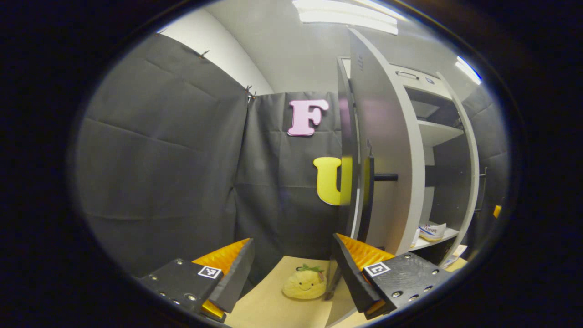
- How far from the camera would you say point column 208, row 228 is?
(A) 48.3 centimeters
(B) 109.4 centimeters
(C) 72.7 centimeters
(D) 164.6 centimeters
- (C)
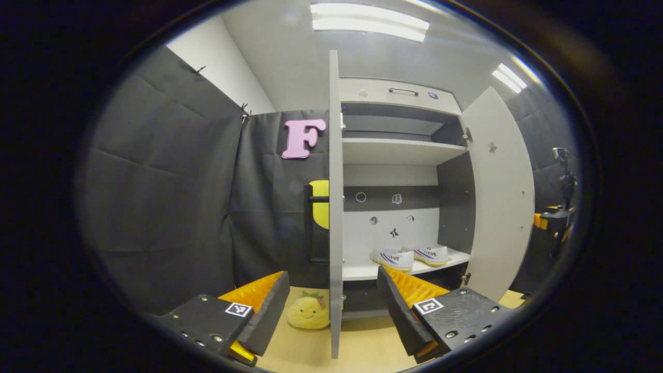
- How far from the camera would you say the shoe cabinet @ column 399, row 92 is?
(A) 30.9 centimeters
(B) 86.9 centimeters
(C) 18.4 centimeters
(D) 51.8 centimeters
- (D)
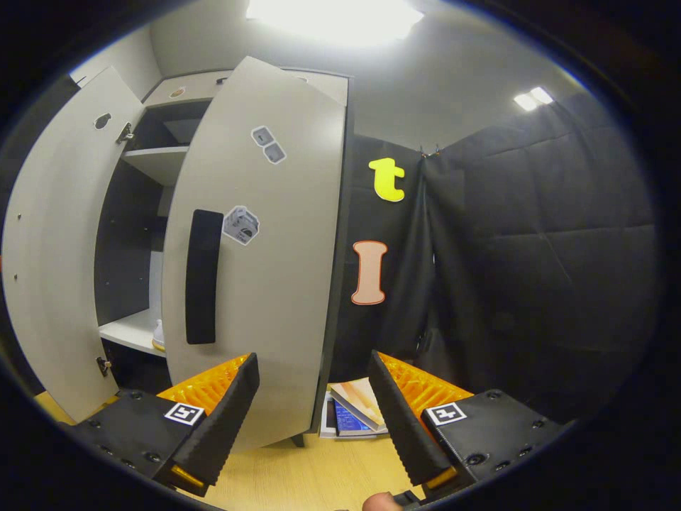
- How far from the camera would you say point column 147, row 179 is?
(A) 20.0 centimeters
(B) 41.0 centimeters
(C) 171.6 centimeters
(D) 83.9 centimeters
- (B)
